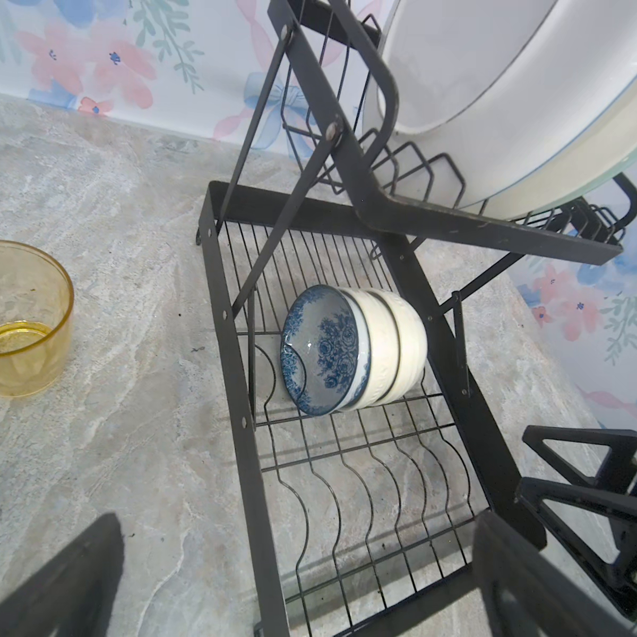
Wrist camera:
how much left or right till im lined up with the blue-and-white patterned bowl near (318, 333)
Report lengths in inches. right: 1.0 in
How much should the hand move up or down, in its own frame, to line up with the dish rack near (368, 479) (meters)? down: 0.212 m
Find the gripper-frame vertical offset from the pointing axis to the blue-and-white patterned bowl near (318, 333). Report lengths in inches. down: 3.6 in
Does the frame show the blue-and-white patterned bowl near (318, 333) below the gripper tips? no
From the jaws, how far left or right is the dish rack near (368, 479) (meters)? right: 0.077 m
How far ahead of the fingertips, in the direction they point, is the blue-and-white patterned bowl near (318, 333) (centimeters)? 28.4 cm
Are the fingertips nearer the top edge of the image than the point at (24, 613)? yes
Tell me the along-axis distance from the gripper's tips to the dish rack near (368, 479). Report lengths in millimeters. 205 mm
